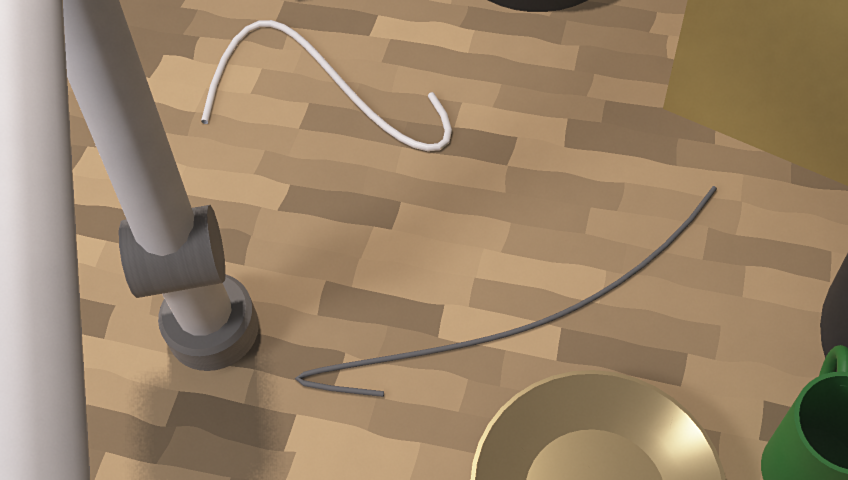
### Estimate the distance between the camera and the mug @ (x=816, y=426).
75.8 cm

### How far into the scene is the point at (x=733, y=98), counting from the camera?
86.5 cm

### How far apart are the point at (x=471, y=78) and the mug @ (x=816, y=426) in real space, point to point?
42.1 cm

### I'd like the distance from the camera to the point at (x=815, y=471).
66.8 cm

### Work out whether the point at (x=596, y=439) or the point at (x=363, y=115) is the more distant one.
the point at (x=363, y=115)

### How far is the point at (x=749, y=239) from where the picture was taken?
85.0 cm

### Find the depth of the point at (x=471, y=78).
95.3 cm

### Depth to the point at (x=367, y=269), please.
85.5 cm

